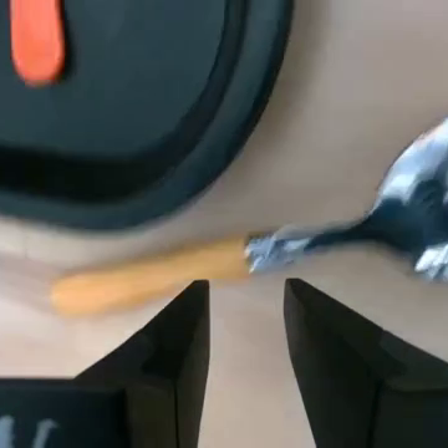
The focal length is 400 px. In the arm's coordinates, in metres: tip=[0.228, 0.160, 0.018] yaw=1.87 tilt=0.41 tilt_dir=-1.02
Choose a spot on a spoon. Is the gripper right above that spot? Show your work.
Spoon: at (352, 230)
Going straight down, the gripper lands at: (266, 259)
Gap right in the picture ≈ 0.024 m
Gap up in the picture ≈ 0.014 m
Picture right, in the arm's axes = (cos(yaw), sin(yaw)) = (cos(1.87), sin(1.87)) = (-0.295, 0.956)
Picture up, in the arm's axes = (-sin(yaw), cos(yaw)) = (-0.956, -0.295)
Move = gap right × picture right + gap up × picture up = 0.024 × (-0.295, 0.956) + 0.014 × (-0.956, -0.295) = (-0.020, 0.019) m
Goal = tip + move = (0.228, 0.160) + (-0.020, 0.019) = (0.208, 0.179) m
Length of the move = √((-0.020)² + 0.019²) = 0.028 m
Lined up (within 0.02 m)? 0.028 ≥ 0.02, so no
